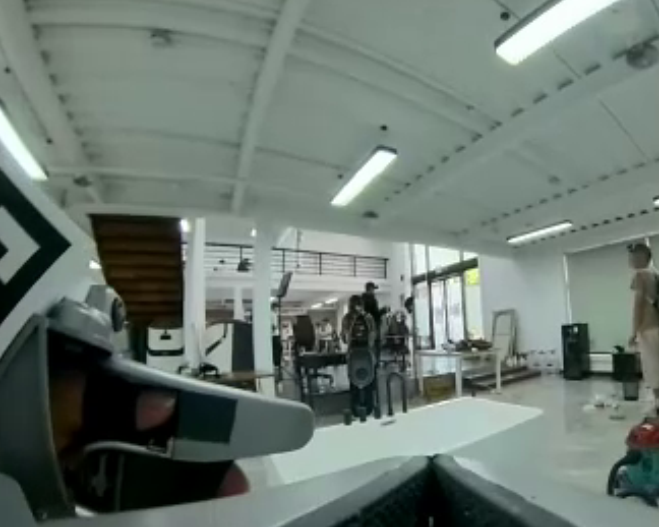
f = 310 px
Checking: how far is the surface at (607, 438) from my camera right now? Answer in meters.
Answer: Seen from the camera, the surface at (607, 438) lies at a depth of 1.70 metres.
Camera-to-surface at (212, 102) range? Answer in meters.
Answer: In camera coordinates, the surface at (212, 102) has a depth of 2.56 metres.
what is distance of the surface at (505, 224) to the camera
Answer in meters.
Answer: Looking through the camera, the surface at (505, 224) is about 4.56 metres away.
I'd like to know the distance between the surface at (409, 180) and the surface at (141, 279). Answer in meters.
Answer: Between the surface at (409, 180) and the surface at (141, 279), the distance is 4.27 metres.
